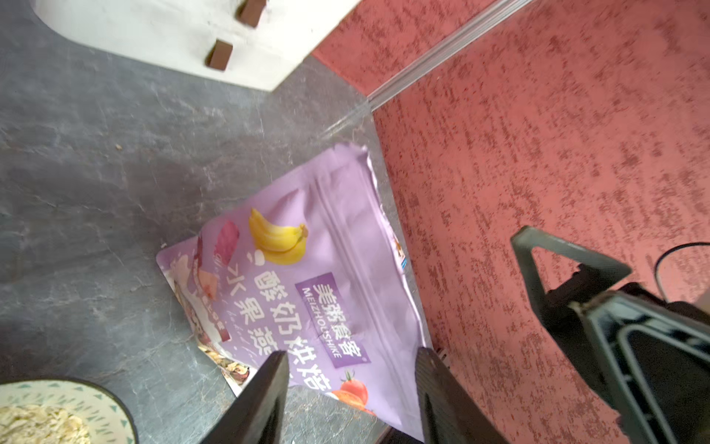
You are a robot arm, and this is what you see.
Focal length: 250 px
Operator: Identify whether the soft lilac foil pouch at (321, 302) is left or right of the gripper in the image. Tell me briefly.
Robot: Going by the photo, left.
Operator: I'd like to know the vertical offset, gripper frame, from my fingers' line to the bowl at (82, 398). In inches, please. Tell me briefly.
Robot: 2.6 in down in the wrist view.
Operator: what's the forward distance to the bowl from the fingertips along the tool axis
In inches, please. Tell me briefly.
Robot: 0.9 in along the approach axis.
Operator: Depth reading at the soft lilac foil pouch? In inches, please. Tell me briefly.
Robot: 5.3 in, roughly.
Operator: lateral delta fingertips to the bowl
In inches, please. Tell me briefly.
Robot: Approximately 6.2 in left.
